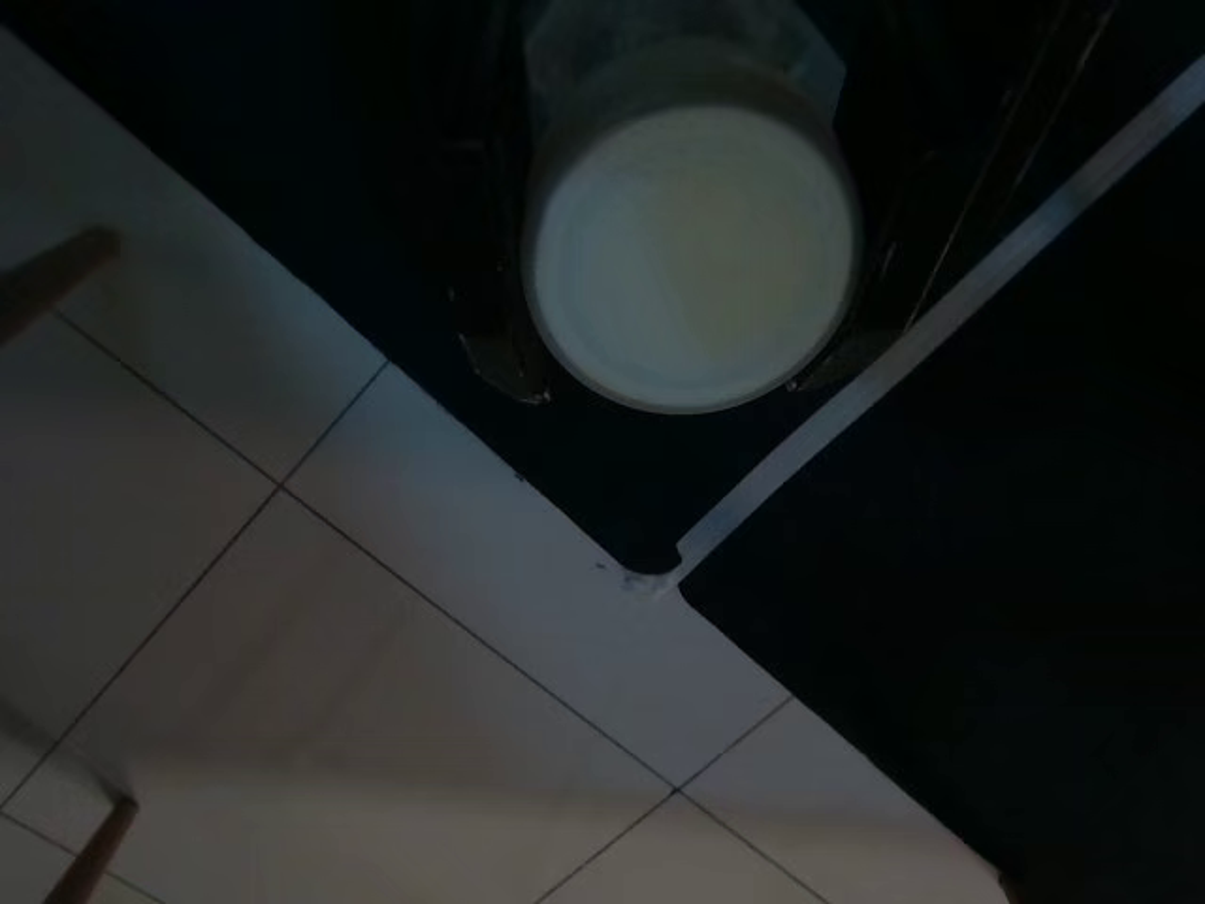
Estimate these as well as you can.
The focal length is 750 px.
(1) From this photo, how wide is the white lid at pixel (691, 253), in centimetres? A rough figure will do. Reply in plain English.
Solution: I'd say 3 cm.
(2) What depth would a depth sensor at the camera report for the white lid at pixel (691, 253), in centimetres? A rough figure will do. Reply in plain English.
Solution: About 7 cm.
